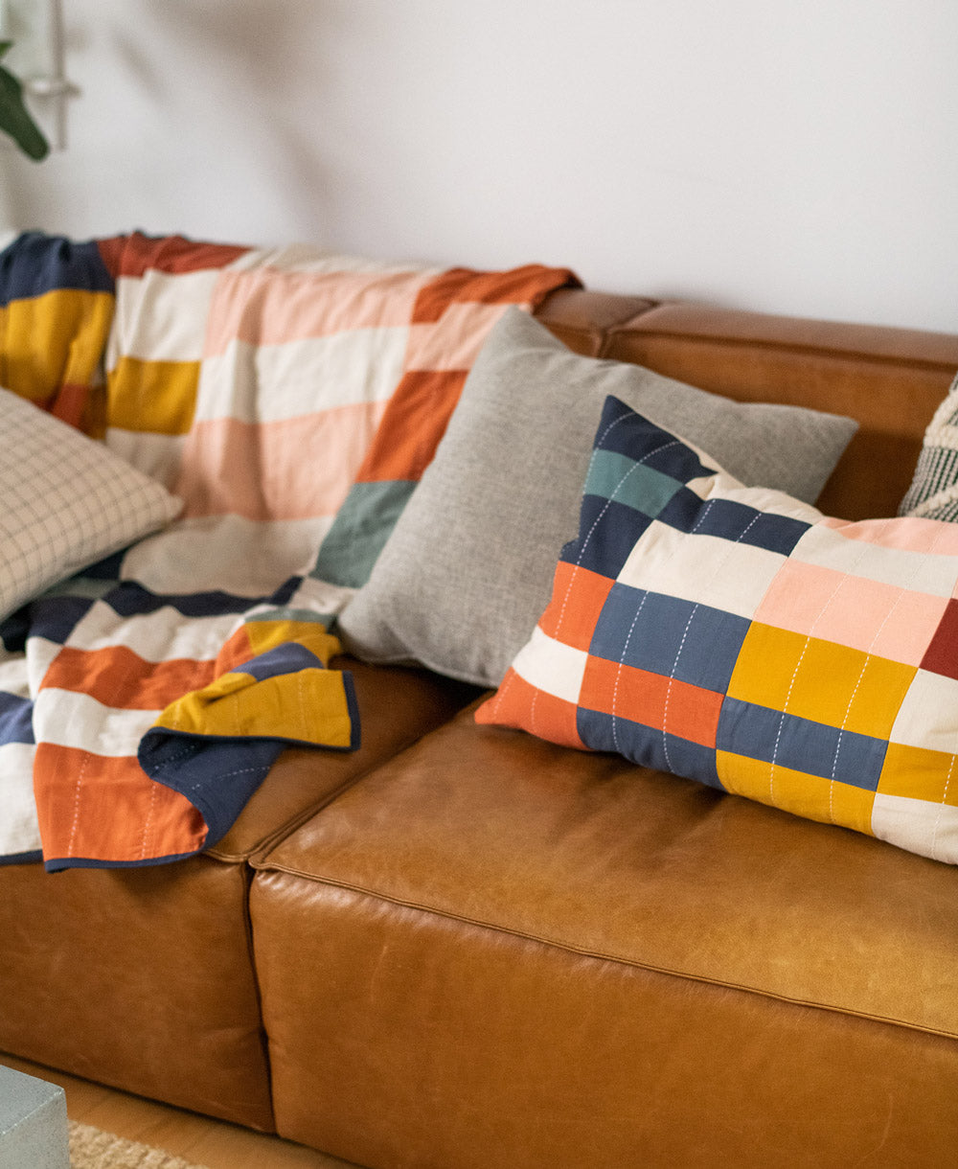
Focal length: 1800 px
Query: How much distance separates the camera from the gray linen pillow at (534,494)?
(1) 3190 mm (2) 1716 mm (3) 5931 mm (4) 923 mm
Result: (2) 1716 mm
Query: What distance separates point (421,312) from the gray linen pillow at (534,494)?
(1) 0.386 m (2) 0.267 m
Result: (1) 0.386 m
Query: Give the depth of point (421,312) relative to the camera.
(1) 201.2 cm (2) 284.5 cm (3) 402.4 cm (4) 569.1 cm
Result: (1) 201.2 cm
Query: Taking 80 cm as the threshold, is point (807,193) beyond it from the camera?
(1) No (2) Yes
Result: (2) Yes
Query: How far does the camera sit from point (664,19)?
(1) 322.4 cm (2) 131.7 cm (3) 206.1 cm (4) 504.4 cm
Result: (3) 206.1 cm
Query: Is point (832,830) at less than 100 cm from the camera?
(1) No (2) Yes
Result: (1) No
